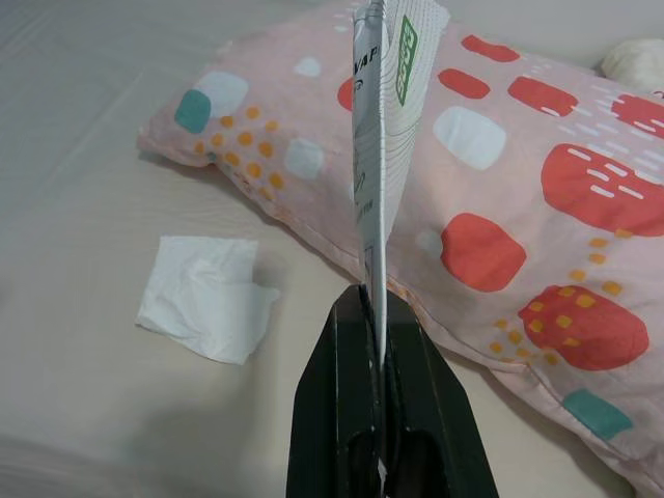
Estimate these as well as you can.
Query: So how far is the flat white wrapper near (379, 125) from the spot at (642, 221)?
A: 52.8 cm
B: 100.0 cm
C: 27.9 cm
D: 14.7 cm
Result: C
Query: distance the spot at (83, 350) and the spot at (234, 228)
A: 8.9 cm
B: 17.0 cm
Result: B
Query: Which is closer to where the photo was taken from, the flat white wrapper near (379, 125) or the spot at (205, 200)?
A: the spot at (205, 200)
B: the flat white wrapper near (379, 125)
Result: B
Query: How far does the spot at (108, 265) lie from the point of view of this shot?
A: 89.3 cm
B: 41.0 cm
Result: B
